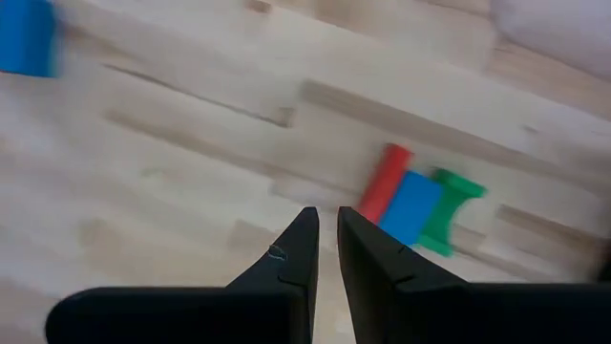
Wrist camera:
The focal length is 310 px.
The spot at pixel x=504, y=184 sits 249 mm from the camera.
The spot at pixel x=427, y=93 has a depth from the camera of 243 mm.
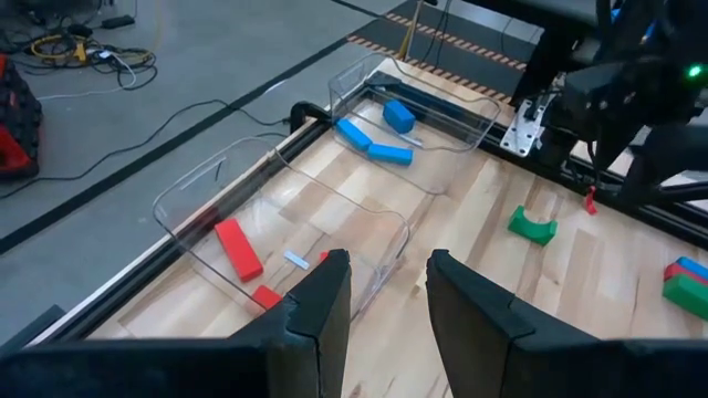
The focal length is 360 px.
The spot at pixel x=211, y=176 sits 449 mm from the camera.
The spot at pixel x=352, y=355 has a depth from the camera of 406 mm.
